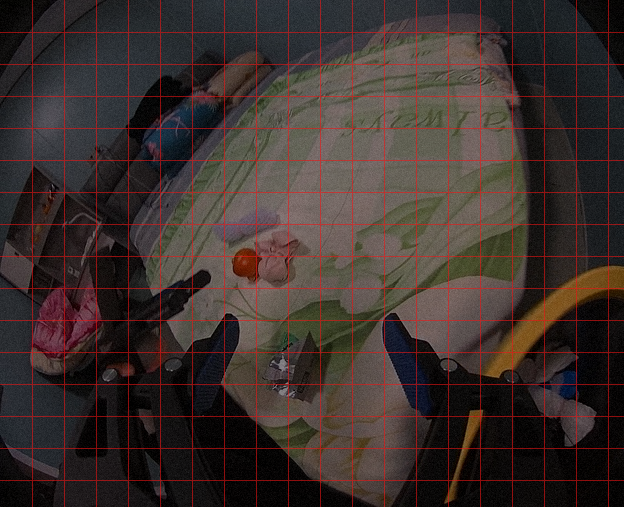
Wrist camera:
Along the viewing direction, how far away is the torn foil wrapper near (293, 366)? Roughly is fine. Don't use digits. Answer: Twenty-two centimetres.
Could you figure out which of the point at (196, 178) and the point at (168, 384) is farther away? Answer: The point at (196, 178).
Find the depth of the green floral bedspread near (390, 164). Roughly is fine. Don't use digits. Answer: Thirty-four centimetres.
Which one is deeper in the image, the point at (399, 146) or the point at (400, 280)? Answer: The point at (399, 146).
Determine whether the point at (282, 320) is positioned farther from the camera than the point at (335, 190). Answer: No.
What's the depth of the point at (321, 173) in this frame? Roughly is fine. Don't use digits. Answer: Forty-four centimetres.
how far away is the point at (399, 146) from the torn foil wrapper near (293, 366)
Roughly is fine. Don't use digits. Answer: Thirty-six centimetres.
